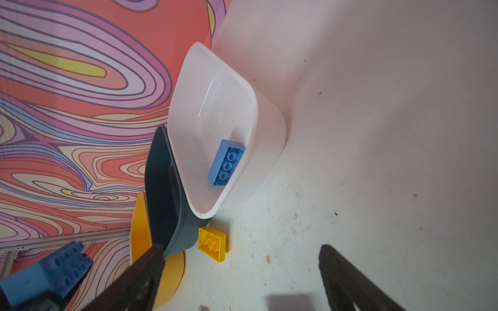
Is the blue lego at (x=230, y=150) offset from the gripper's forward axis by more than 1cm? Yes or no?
Yes.

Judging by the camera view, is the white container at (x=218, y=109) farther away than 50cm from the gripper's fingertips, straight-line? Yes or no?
No.

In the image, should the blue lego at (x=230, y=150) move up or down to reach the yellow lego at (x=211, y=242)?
down

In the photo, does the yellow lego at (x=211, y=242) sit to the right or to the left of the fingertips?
left

